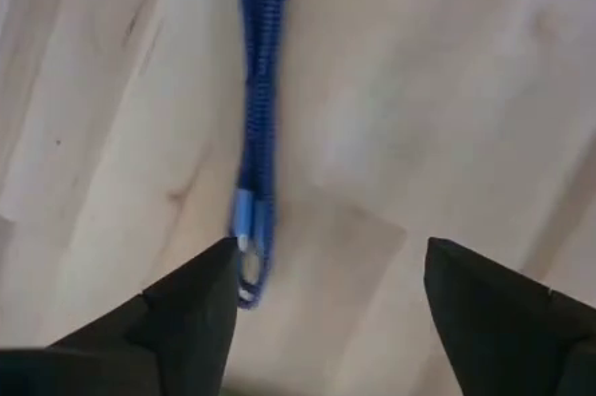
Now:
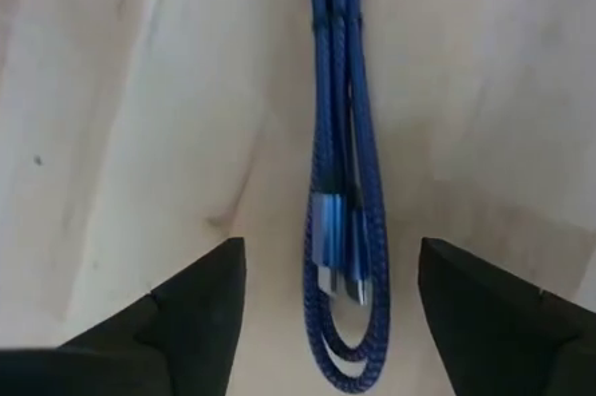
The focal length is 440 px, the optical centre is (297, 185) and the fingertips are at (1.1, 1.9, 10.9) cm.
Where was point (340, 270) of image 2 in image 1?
[248, 237]
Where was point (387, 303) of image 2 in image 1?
[268, 257]
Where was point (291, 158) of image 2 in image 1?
[226, 161]
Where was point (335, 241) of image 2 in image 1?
[246, 218]
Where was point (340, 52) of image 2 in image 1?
[259, 103]
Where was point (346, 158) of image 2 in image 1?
[257, 168]
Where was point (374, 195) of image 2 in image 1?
[270, 193]
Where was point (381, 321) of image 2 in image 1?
[264, 268]
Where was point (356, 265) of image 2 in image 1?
[257, 234]
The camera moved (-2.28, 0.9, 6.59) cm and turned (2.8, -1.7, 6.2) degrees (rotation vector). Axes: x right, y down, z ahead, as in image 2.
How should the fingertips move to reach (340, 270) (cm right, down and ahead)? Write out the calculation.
Match in image 1: (248, 237)
Lens distortion: small
Without the rotation = (248, 237) rotated by (-2.8, 1.7, -6.2) degrees = (268, 263)
Parallax in x = 268 - 340 = -72 px
Pixels from centre = 268 - 297 = -29 px
Depth = (focal length * move right - pixels from centre * move ahead) / parallax = (440 * (-2.28) - (-29) * 6.59) / (-72) = (-1003.2 - (-191.11)) / (-72) = -812.09 / (-72) = 11.3 cm
Right of the camera = (x - centre x) * depth / focal length = (340 - 297) * 11.3 / 440 = 1.1 cm
Down from the camera = (y - centre y) * depth / focal length = (270 - 185) * 11.3 / 440 = 2.2 cm
Offset = (right, down, depth) - fingertips = (1.1, 2.2, 11.3) - (1.1, 1.9, 10.9) = (0.0, 0.3, 0.4) cm
Between the fingers? yes
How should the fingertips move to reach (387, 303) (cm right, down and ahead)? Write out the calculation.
Match in image 1: (268, 257)
Lens distortion: small
Without the rotation = (268, 257) rotated by (-2.8, 1.7, -6.2) degrees = (290, 281)
Parallax in x = 290 - 387 = -97 px
Pixels from centre = 290 - 297 = -7 px
Depth = (focal length * move right - pixels from centre * move ahead) / parallax = (440 * (-2.28) - (-7) * 6.59) / (-97) = (-1003.2 - (-46.13)) / (-97) = -957.07 / (-97) = 9.9 cm
Right of the camera = (x - centre x) * depth / focal length = (387 - 297) * 9.9 / 440 = 2.0 cm
Down from the camera = (y - centre y) * depth / focal length = (303 - 185) * 9.9 / 440 = 2.7 cm
Offset = (right, down, depth) - fingertips = (2.0, 2.7, 9.9) - (1.1, 1.9, 10.9) = (0.9, 0.8, -1.0) cm
Between the fingers? yes
